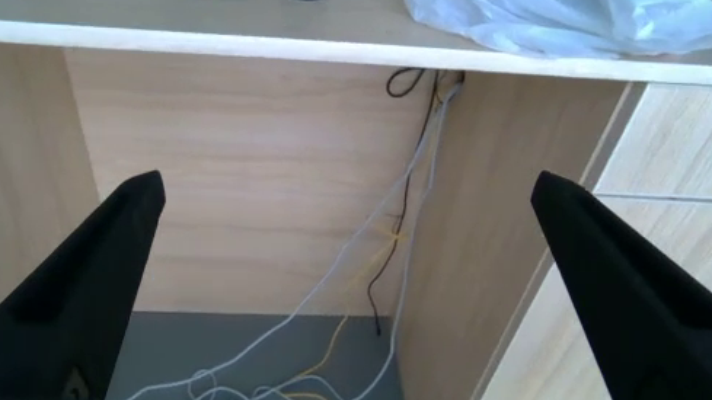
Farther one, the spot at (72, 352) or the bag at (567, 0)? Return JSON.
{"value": "bag at (567, 0)"}
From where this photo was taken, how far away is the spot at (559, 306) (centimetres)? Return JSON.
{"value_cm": 63.5}
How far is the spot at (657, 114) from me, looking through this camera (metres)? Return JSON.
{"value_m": 0.478}
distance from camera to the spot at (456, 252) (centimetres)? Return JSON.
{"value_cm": 87.8}
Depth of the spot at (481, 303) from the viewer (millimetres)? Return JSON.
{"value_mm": 779}
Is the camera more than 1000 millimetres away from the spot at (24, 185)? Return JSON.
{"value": false}
